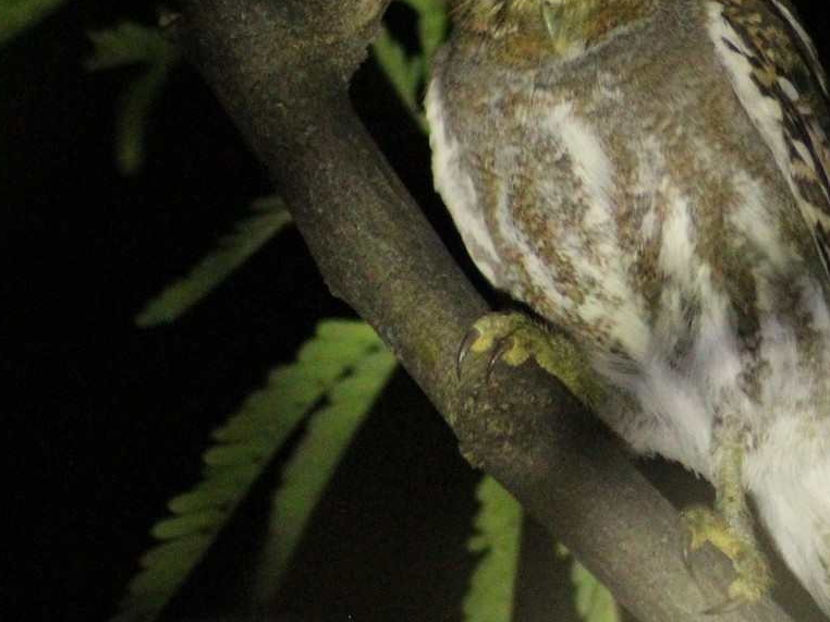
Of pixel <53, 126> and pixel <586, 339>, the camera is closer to pixel <586, 339>.
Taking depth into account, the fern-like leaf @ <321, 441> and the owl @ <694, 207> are 67 mm apart.
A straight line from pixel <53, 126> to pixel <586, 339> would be 130 mm long.
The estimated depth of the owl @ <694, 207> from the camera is 286 mm.
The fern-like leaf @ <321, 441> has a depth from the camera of 271 mm.
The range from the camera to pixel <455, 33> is 306 mm.
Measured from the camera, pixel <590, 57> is 291 mm away.
